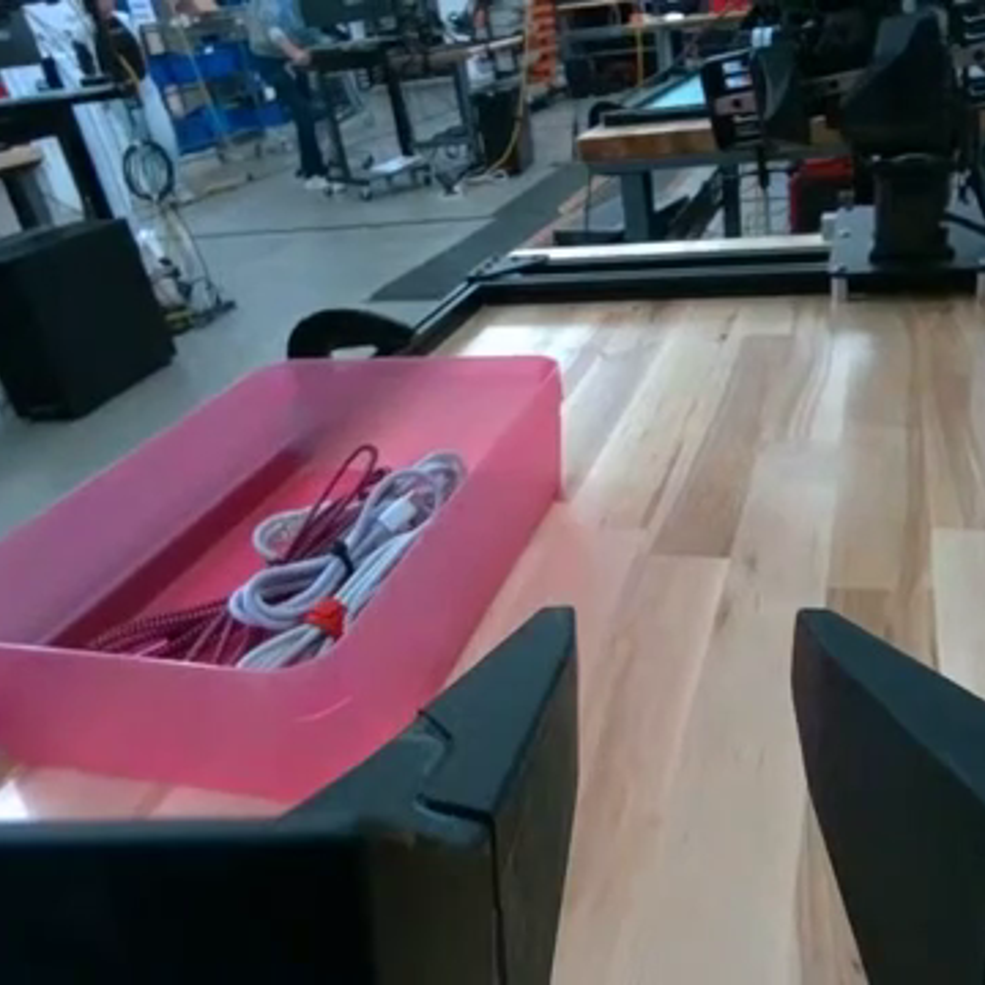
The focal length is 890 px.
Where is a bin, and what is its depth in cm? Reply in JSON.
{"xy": [75, 658], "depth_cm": 27.8}
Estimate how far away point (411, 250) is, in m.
4.088
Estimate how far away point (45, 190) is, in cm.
336.9
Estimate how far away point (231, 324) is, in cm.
358.7
